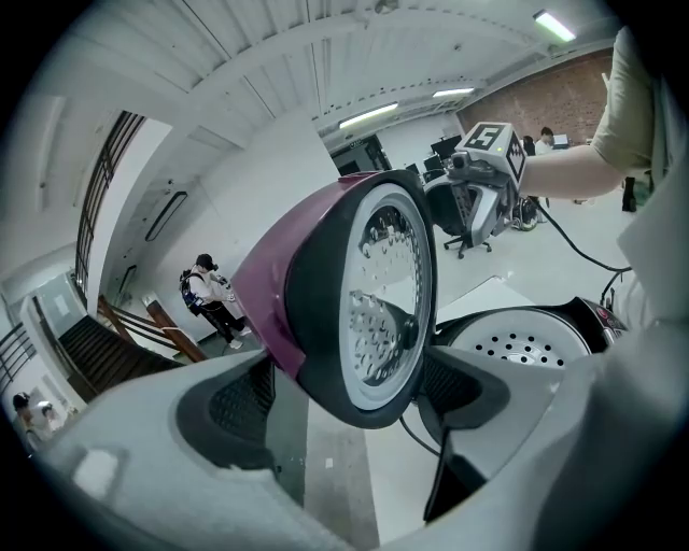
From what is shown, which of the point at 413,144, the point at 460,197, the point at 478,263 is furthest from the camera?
the point at 413,144

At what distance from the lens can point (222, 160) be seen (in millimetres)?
1789

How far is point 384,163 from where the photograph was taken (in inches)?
169.96

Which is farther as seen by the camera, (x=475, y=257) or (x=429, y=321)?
(x=475, y=257)

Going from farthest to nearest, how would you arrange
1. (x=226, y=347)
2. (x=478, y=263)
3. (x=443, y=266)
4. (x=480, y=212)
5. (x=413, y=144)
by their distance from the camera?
(x=413, y=144), (x=226, y=347), (x=443, y=266), (x=478, y=263), (x=480, y=212)

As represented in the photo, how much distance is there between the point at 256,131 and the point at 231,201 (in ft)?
3.626

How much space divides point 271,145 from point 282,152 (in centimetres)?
19.4

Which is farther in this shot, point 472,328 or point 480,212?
point 472,328

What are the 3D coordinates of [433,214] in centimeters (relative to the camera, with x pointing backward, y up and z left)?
(-24.7, 9.5, -14.6)

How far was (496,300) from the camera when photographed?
41.4 cm

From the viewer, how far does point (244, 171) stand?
1922mm

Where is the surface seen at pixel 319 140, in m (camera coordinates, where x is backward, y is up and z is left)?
(-1.943, 1.881, 0.395)

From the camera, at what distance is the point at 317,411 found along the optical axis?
84.9 centimetres

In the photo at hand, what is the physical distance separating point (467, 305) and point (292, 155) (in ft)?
8.522

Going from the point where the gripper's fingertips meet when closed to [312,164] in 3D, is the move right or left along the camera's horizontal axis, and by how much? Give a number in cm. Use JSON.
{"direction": "left", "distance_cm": 49.4}

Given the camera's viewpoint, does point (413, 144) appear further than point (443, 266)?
Yes

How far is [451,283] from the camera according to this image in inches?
62.15

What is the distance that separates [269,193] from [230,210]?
0.677 meters

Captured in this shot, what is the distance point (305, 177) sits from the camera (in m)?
2.103

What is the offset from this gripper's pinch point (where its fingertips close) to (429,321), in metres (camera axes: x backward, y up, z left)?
(-0.133, -0.029, -0.127)

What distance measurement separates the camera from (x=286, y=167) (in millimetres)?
2010

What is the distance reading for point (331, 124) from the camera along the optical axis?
7.827 feet

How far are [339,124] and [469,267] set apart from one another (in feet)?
9.442

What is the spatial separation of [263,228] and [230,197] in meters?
0.709

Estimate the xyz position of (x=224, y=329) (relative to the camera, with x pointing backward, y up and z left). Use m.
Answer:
(-2.163, -0.950, 1.965)

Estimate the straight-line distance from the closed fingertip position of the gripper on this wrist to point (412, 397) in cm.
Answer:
17.3

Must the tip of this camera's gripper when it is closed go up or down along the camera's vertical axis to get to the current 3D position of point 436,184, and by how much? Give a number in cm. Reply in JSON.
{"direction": "up", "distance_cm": 19.0}
